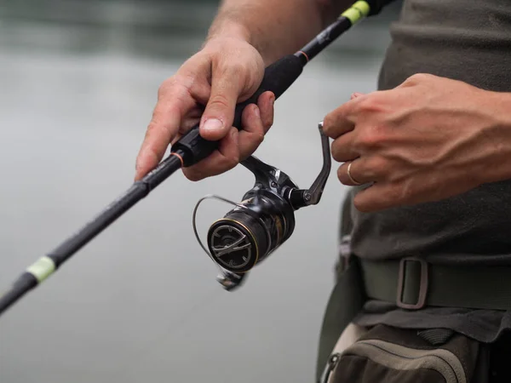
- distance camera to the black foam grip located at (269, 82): 115.9 cm
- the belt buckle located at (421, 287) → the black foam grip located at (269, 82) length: 25.9 cm
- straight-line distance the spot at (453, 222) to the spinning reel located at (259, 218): 21.3 cm
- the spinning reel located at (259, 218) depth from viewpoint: 106.0 cm
